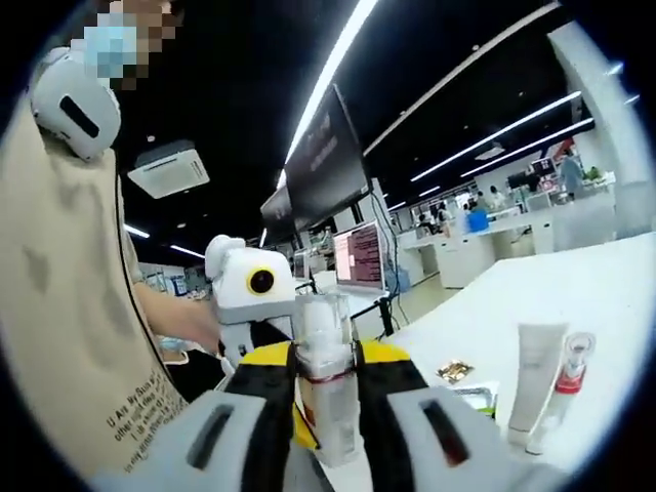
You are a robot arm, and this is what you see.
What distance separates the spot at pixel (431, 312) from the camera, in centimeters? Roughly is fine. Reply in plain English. From the viewpoint of this photo, the spot at pixel (431, 312) is 69 centimeters away.
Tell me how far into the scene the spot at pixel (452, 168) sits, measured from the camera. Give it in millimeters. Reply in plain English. Looking through the camera, the spot at pixel (452, 168) is about 4677 millimeters away.
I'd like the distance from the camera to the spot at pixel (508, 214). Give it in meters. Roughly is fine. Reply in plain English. The spot at pixel (508, 214) sits 3.07 meters from the camera.
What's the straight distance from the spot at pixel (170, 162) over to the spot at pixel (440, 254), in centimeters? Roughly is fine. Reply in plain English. The actual distance between the spot at pixel (170, 162) and the spot at pixel (440, 254) is close to 375 centimeters.
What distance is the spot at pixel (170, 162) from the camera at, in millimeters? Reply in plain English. The distance from the camera to the spot at pixel (170, 162) is 1925 millimeters.
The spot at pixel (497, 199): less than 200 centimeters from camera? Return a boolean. False
